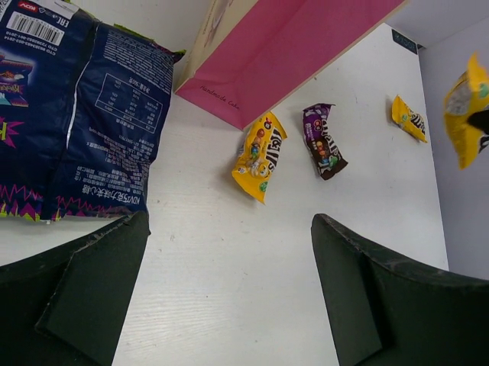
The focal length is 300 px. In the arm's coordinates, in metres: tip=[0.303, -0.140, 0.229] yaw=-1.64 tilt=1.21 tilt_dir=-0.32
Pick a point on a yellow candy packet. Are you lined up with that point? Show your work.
Yellow candy packet: pixel (467, 98)
Going straight down, the gripper lands at: (125, 242)
Gap right in the picture ≈ 0.263 m
Gap up in the picture ≈ 0.141 m
Picture right, in the arm's axes = (cos(yaw), sin(yaw)) = (cos(-1.64), sin(-1.64)) = (-0.069, -0.998)
Picture up, in the arm's axes = (-sin(yaw), cos(yaw)) = (0.998, -0.069)
Move = gap right × picture right + gap up × picture up = 0.263 × (-0.069, -0.998) + 0.141 × (0.998, -0.069) = (0.123, -0.272) m
New position = tip + move = (0.303, -0.140) + (0.123, -0.272) = (0.426, -0.412) m
Distance to move = √(0.123² + (-0.272)²) = 0.299 m
Lined up (within 0.02 m)? 0.299 ≥ 0.02, so no
